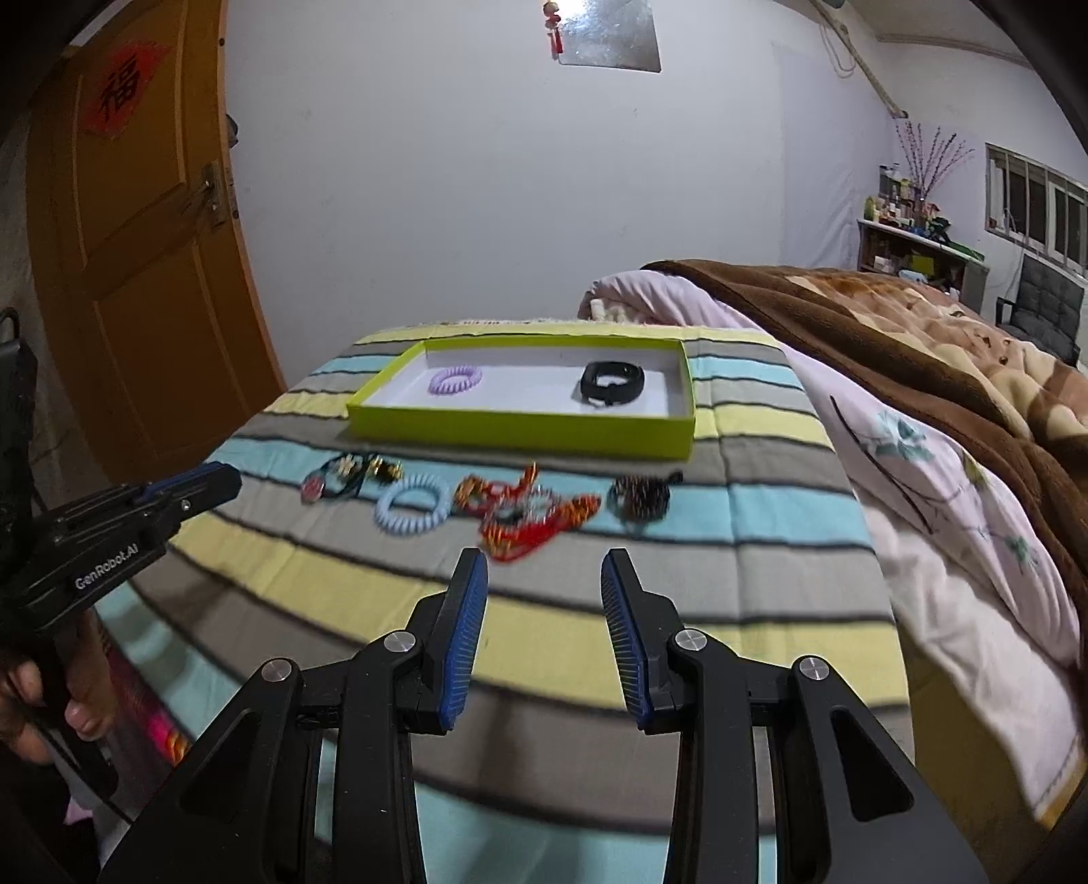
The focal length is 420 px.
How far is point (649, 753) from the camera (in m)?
0.133
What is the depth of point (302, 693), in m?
0.064
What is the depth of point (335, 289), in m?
1.214
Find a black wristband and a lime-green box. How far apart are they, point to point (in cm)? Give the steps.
Black wristband: pixel (613, 394), depth ≈ 34.0 cm
Lime-green box: pixel (398, 413), depth ≈ 31.5 cm
Gap in the image plane ≈ 17.3 cm
Depth gap = 34.0 - 31.5 = 2.5 cm
Straight-line distance = √(gap in the image plane² + depth gap²) = √(17.3² + 2.5²) = 17.5 cm
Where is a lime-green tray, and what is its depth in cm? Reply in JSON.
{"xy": [659, 437], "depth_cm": 27.6}
